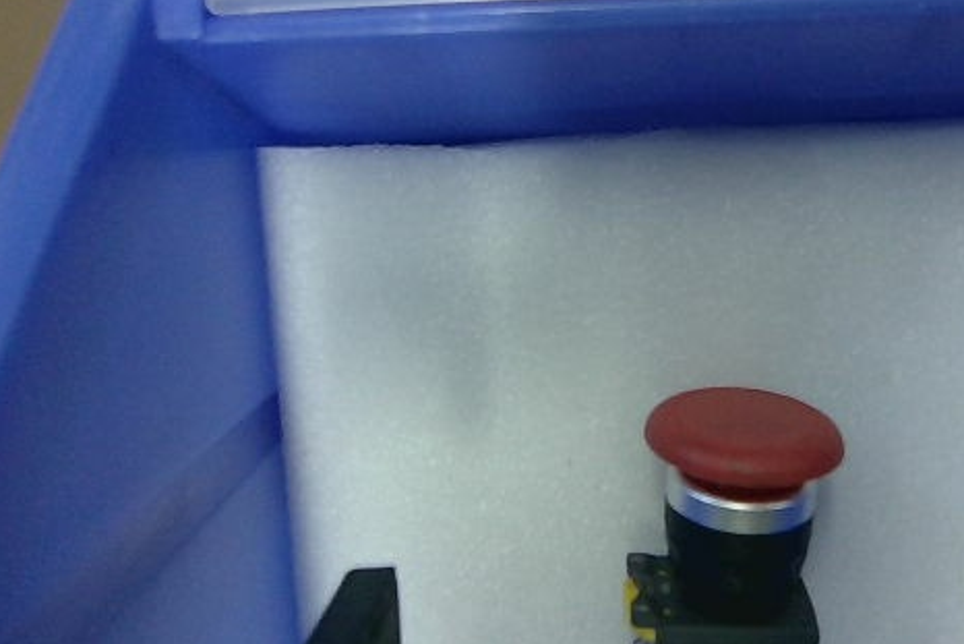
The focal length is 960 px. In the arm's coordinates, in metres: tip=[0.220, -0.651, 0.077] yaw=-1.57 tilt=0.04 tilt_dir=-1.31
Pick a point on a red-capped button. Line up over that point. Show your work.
Red-capped button: pixel (743, 539)
Going straight down, the gripper lands at: (688, 534)
Gap right in the picture: about 0.010 m
Gap up in the picture: about 0.000 m
Picture right, in the arm's axes = (cos(yaw), sin(yaw)) = (cos(-1.57), sin(-1.57)) = (0.001, -1.000)
Picture up, in the arm's axes = (-sin(yaw), cos(yaw)) = (1.000, 0.001)
Move = gap right * picture right + gap up * picture up = 0.010 * (0.001, -1.000) + 0.000 * (1.000, 0.001) = (0.000, -0.010) m
New position = tip + move = (0.220, -0.651) + (0.000, -0.010) = (0.220, -0.661) m
Length of the move = sqrt(0.000^2 + (-0.010)^2) = 0.010 m
Lined up before moving (within 0.02 m)? 0.010 < 0.02, so yes
